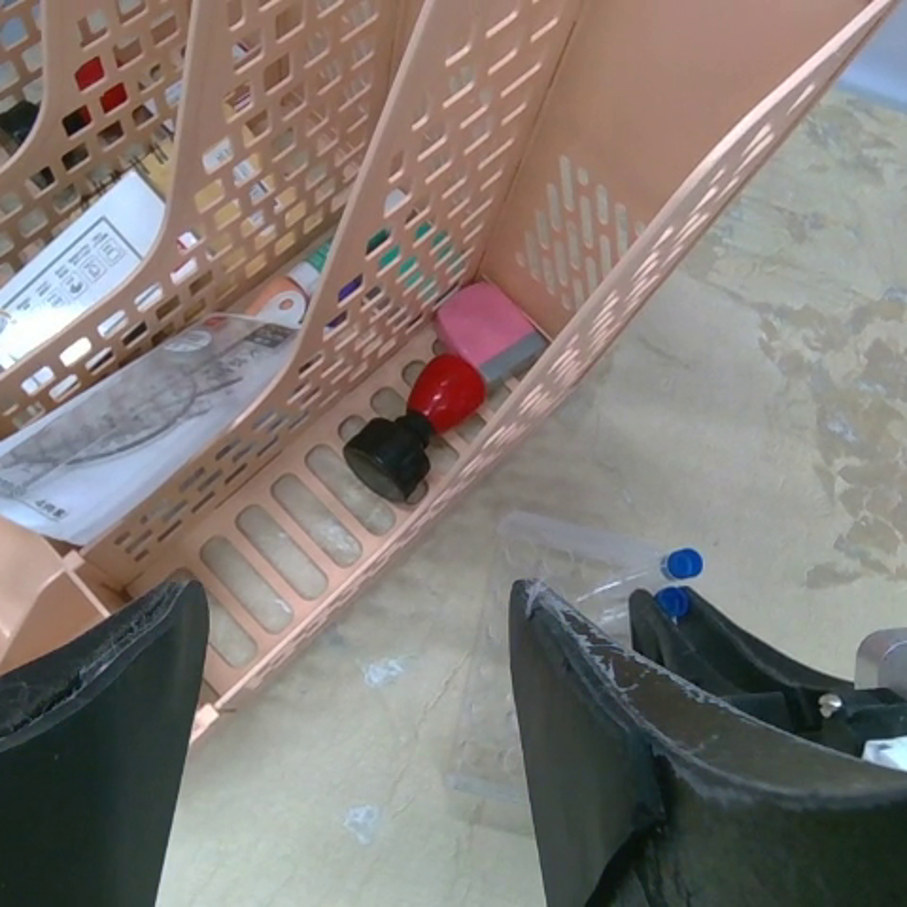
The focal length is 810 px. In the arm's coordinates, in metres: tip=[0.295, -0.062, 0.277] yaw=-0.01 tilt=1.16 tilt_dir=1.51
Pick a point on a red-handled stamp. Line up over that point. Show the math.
Red-handled stamp: at (416, 426)
Where the gripper would land: (323, 687)
Offset right in the picture ~ 0.043 m
Offset up in the picture ~ 0.124 m
Picture right, in the arm's axes = (cos(yaw), sin(yaw)) = (cos(-0.01), sin(-0.01)) = (1.000, -0.010)
Picture up, in the arm's axes = (-sin(yaw), cos(yaw)) = (0.010, 1.000)
Move = offset right * picture right + offset up * picture up = 0.043 * (1.000, -0.010) + 0.124 * (0.010, 1.000) = (0.044, 0.124) m
Target = tip + move = (0.295, -0.062) + (0.044, 0.124) = (0.339, 0.062) m
Length of the move = sqrt(0.044**2 + 0.124**2) = 0.132 m
Lined up before the move (within 0.02 m)? 0.132 >= 0.02, so no
